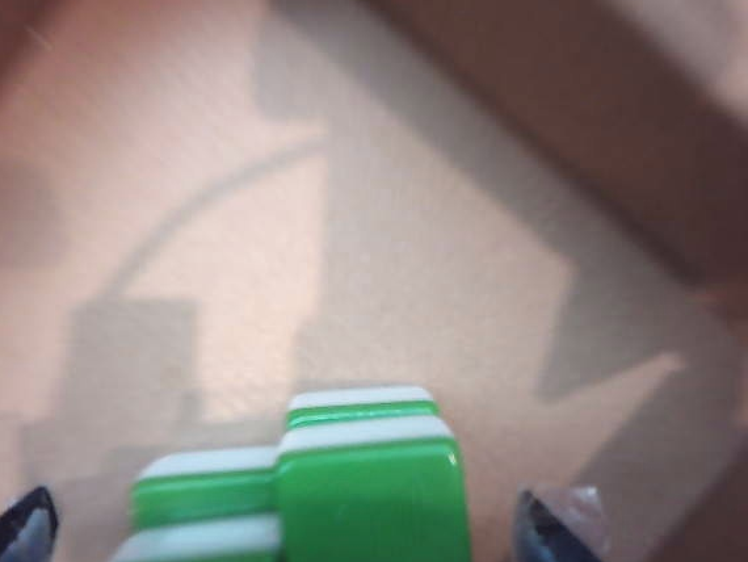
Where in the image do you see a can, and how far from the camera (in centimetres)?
I don't see a can.

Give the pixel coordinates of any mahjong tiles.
x=343, y=497

